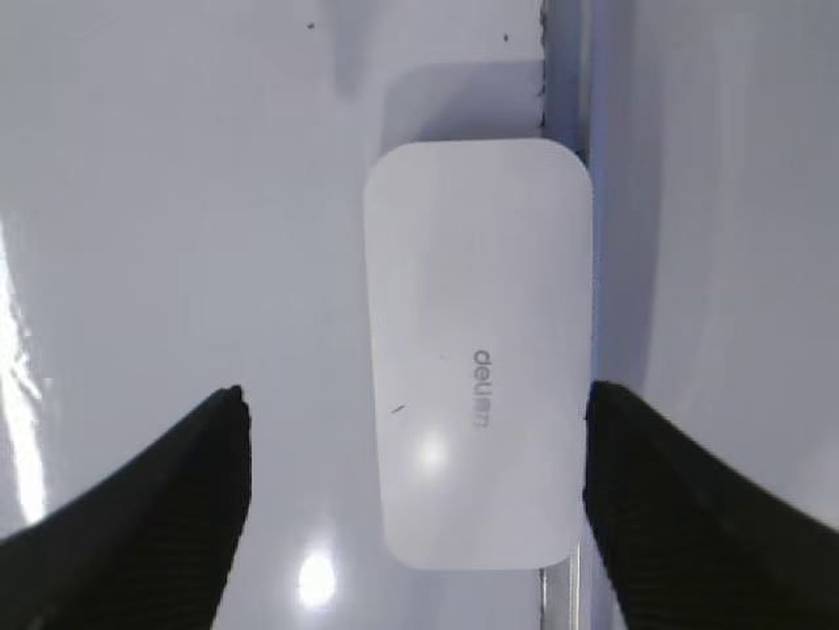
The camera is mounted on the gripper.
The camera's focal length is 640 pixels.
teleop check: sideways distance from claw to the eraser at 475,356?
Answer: 0.018 m right
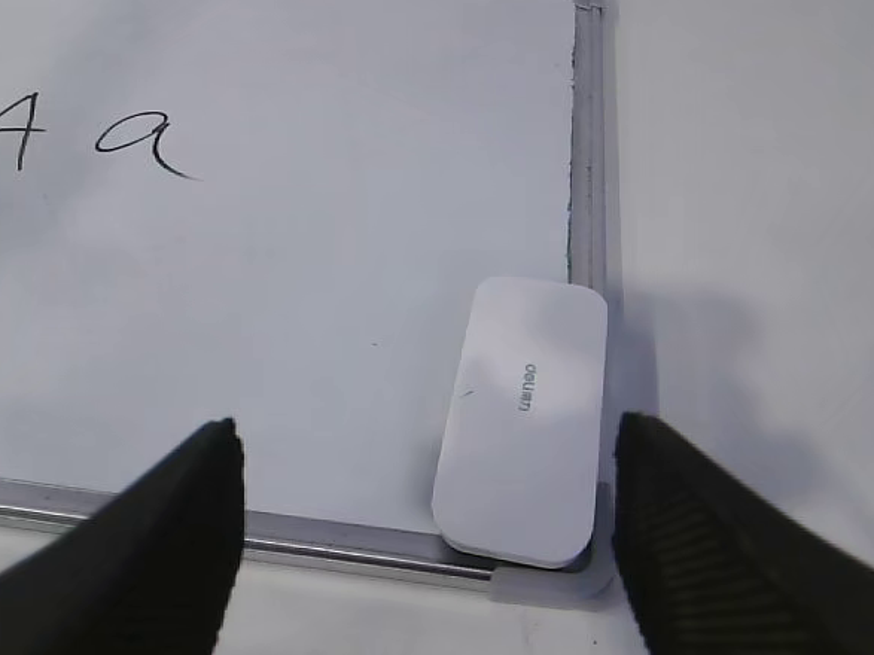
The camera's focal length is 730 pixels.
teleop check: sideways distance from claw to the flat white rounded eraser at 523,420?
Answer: 0.042 m right
